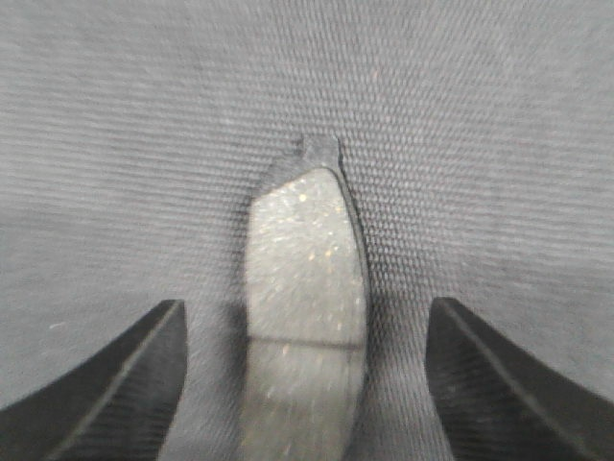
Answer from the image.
### how far is the surface at <224, 62> from the surface at <535, 123> in real life
A) 9.9 cm
B) 6.5 cm
A

### what depth is the surface at <27, 309> at
A) 17.1 cm
B) 37.0 cm
A

### how far the surface at <571, 34> from the surface at <199, 309>
A) 7.8 cm
B) 27.5 cm
C) 14.6 cm
D) 51.5 cm
C

